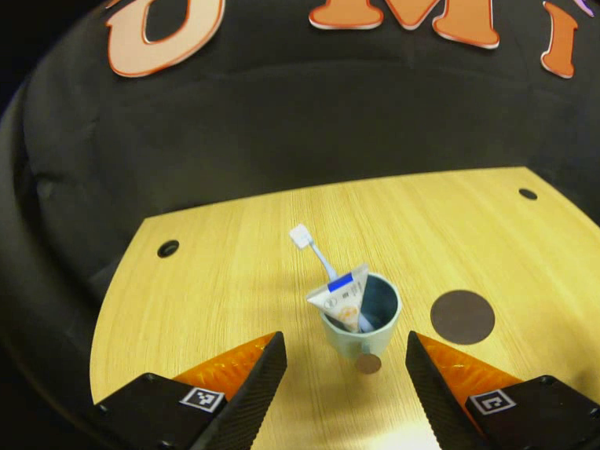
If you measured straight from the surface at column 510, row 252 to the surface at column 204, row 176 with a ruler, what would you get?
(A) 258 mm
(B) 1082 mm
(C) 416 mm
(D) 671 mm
(D) 671 mm
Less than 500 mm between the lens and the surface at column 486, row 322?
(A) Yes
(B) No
(A) Yes
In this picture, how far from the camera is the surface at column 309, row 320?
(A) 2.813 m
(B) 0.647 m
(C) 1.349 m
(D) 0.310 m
(D) 0.310 m
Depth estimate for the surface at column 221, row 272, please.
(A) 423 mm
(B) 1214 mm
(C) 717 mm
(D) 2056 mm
(A) 423 mm
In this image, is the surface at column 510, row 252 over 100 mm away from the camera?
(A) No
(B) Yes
(B) Yes
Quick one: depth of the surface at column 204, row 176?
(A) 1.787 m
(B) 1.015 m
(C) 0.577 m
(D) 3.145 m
(C) 0.577 m
